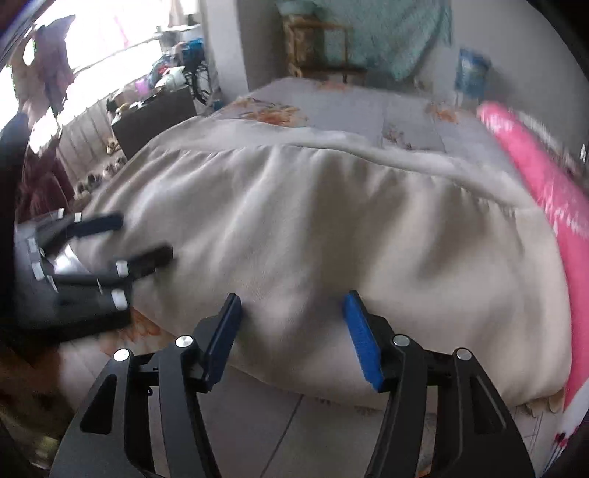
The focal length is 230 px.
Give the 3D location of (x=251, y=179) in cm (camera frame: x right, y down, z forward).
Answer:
(-2.8, -4.6, 15.6)

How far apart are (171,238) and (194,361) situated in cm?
11.2

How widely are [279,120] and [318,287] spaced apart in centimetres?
29.9

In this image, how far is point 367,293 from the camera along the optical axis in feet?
0.385

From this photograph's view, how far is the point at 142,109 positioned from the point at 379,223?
4.895ft

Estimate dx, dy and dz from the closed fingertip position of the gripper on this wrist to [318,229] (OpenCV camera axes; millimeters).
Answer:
(15, -45, 3)

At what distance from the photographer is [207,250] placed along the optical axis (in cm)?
13.8

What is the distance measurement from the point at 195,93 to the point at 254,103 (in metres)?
1.745

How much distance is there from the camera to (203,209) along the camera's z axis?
0.516 ft

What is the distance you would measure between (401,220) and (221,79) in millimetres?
1864

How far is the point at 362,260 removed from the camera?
12.7 centimetres

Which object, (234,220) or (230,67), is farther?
(230,67)

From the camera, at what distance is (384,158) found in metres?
0.165

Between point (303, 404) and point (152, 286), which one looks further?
point (152, 286)

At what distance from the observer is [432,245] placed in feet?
0.400

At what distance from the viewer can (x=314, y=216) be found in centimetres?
13.5

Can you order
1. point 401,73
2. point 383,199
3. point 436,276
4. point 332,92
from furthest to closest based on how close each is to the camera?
point 401,73, point 332,92, point 383,199, point 436,276

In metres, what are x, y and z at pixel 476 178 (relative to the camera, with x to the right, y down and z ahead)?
(0.176, -0.063, 0.157)

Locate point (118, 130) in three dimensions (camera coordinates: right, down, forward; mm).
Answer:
(-1045, -686, 940)

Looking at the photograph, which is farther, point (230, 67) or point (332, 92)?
point (230, 67)

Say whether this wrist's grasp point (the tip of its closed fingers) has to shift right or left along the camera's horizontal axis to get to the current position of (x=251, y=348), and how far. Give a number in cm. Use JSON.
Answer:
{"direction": "left", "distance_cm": 2.2}

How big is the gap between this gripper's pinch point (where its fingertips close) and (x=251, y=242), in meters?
0.045

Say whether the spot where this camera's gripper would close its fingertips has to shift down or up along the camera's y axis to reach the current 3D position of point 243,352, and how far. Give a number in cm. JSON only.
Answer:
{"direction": "down", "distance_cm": 2.1}

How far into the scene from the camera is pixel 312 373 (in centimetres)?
9.8

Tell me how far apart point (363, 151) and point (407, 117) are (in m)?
0.275

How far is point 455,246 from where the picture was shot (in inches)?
4.80

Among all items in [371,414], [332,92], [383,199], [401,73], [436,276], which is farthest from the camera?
[401,73]
